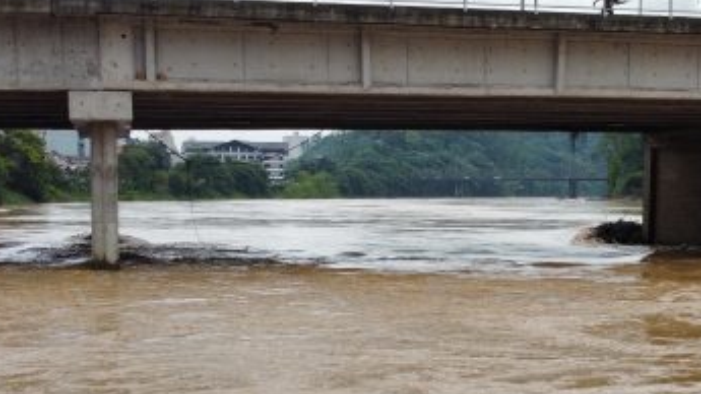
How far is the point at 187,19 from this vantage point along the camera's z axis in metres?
27.8

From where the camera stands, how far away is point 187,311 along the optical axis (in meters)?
19.8

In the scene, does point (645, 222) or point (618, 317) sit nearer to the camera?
point (618, 317)

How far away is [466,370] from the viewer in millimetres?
12775

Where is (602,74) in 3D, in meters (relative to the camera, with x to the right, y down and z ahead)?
(6.55, -3.22, 29.88)

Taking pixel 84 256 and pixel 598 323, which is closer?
pixel 598 323

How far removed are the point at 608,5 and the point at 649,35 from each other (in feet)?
4.40

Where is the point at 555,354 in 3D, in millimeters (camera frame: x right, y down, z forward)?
(2530, 1943, 14063)

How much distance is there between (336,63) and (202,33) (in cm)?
325

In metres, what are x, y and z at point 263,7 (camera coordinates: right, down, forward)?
(-1.97, -4.38, 27.68)

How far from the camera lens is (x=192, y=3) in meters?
27.5

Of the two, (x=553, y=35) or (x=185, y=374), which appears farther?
(x=553, y=35)

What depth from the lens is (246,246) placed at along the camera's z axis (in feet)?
139

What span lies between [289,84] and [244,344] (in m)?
14.2

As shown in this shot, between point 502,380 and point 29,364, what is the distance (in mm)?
5612

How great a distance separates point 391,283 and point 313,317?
7093 millimetres

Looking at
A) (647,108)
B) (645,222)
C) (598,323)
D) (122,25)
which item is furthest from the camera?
(645,222)

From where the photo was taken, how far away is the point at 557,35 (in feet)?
96.7

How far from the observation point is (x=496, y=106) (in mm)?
32771

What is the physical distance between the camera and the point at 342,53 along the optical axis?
2895 cm

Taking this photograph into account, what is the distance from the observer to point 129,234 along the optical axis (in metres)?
52.3

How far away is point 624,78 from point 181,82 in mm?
11225

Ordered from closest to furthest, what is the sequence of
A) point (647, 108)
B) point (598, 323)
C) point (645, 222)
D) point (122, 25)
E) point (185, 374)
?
point (185, 374) < point (598, 323) < point (122, 25) < point (647, 108) < point (645, 222)
